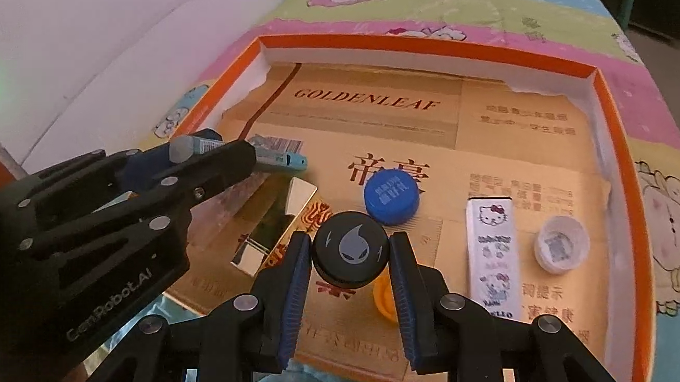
Depth reading at the orange cap located at <382, 291>?
[a] 218 millimeters
[b] 142 millimeters
[c] 93 millimeters
[d] 335 millimeters
[b]
Compare the depth of the black round cap located at <350, 248> and the cartoon bedspread located at <509, 2>. Which is farther?
[a] the cartoon bedspread
[b] the black round cap
[a]
Set the gripper width for the black round cap located at <350, 248>: how wide is it?
[a] 13 millimeters
[b] 28 millimeters
[b]
